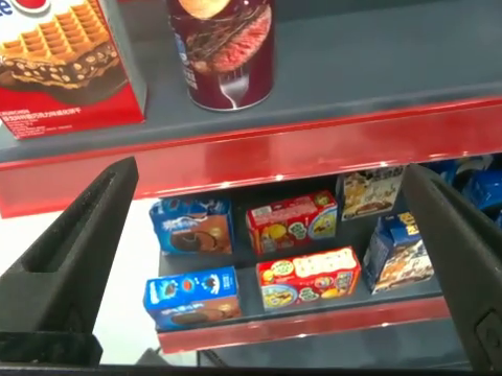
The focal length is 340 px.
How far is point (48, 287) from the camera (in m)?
0.074
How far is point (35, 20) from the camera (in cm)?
17.2
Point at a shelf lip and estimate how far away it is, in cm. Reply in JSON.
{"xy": [420, 309], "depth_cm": 50.6}
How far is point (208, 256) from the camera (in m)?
0.582
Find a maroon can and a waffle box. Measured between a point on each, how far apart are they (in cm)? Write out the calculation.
Maroon can: at (223, 27), depth ≈ 19.2 cm
Waffle box: at (46, 64), depth ≈ 19.1 cm
Offset in the image plane ≈ 10.2 cm
Depth offset = 19.2 − 19.1 = 0.1 cm
Distance = √(offset in the image plane² + depth offset²) = √(10.2² + 0.1²) = 10.2 cm
